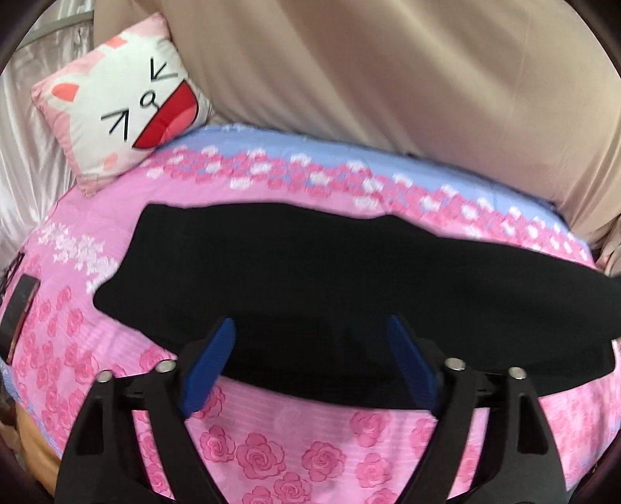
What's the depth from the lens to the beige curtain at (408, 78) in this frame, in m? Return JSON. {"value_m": 0.276}
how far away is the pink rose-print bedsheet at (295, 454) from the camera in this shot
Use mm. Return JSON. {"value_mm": 137}
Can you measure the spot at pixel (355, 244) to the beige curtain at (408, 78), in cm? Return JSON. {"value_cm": 28.4}
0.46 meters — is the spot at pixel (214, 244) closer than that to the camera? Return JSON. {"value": true}
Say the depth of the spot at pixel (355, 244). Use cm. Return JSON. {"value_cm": 25.6}
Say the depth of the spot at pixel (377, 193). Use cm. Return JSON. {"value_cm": 36.8}
